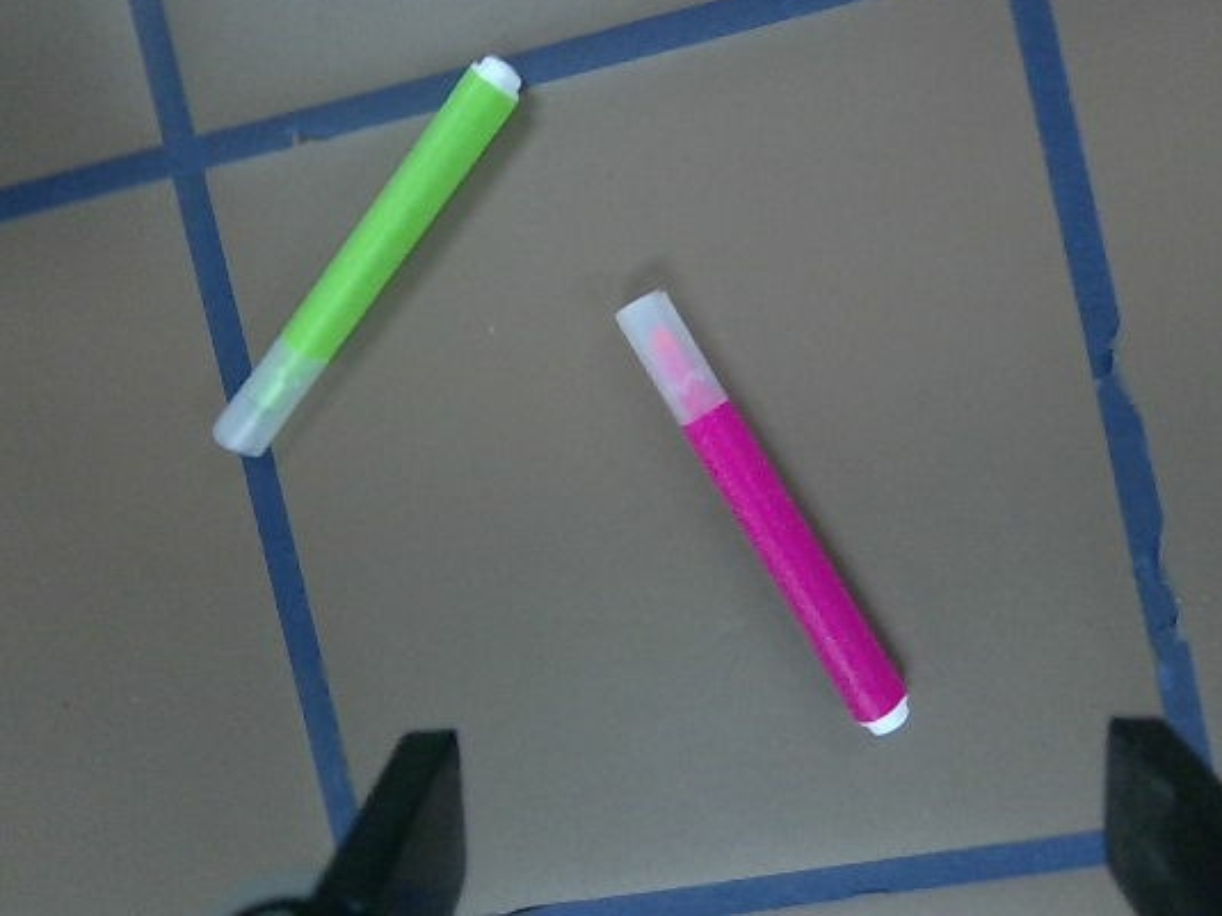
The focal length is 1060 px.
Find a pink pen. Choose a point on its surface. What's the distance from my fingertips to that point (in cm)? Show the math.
Where the fingertips would meet: pixel (777, 750), depth ~ 16.0 cm
Pink pen: pixel (864, 675), depth ~ 28.0 cm
Forward = object depth - fingertip depth = 28.0 - 16.0 = 12.0 cm
Right of the fingertips ~ 3.2 cm
Down from the fingertips ~ 2.3 cm
Straight-line distance = sqrt(forward**2 + right**2 + down**2) = sqrt(12.0**2 + 3.2**2 + 2.3**2) = 12.6 cm
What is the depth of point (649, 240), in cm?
29.0
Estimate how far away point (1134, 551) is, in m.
0.278
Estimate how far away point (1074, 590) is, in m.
0.281
